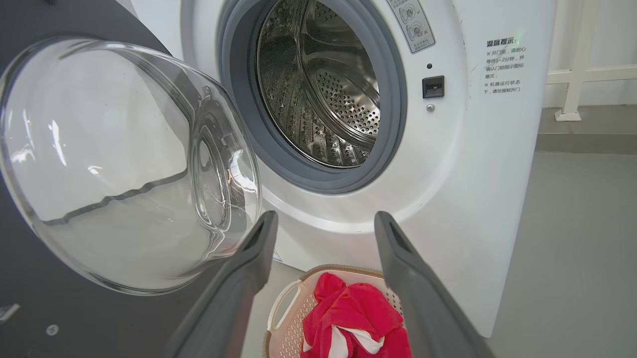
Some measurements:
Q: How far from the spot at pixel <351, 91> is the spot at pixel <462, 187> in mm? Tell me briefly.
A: Best guess: 463 millimeters.
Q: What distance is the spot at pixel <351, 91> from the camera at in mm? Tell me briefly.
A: Somewhere near 670 millimeters.
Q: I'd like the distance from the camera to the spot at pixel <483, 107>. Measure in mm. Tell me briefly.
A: That's 236 millimeters.
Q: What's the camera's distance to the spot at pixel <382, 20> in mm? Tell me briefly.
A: Roughly 261 millimeters from the viewpoint.
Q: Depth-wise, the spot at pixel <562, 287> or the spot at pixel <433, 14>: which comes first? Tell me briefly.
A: Closer: the spot at pixel <433, 14>
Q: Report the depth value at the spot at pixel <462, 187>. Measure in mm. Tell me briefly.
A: 292 millimeters or so.
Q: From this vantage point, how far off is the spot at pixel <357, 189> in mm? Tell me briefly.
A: Around 421 millimeters.
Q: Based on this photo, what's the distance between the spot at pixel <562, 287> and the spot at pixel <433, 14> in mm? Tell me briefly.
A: About 603 millimeters.
